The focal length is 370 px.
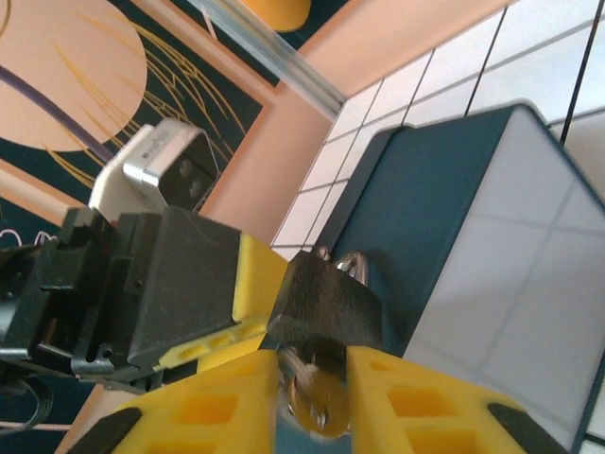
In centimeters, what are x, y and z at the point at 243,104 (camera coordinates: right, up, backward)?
(-10.2, 22.0, -64.7)

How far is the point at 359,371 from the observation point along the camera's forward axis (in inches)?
3.02

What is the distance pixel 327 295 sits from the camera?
101mm

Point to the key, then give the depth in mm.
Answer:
(320, 402), 91 mm

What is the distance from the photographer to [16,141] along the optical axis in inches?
19.53

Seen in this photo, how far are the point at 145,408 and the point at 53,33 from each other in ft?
2.098

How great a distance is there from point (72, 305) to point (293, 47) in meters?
0.638

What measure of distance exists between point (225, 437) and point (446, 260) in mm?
86

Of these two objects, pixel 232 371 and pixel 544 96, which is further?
pixel 544 96

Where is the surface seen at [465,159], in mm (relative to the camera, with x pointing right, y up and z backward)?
(58, 25, -132)

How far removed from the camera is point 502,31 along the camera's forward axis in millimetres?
386

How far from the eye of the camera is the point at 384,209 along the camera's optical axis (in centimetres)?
15.4

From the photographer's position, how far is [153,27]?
58.5 centimetres

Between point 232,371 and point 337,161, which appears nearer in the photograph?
point 232,371

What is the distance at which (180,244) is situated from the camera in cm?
14.0

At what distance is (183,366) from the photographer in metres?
0.171

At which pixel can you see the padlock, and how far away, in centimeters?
(331,303), 10.1 centimeters

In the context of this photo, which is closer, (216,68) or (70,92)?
(70,92)

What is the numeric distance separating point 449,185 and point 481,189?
12 mm
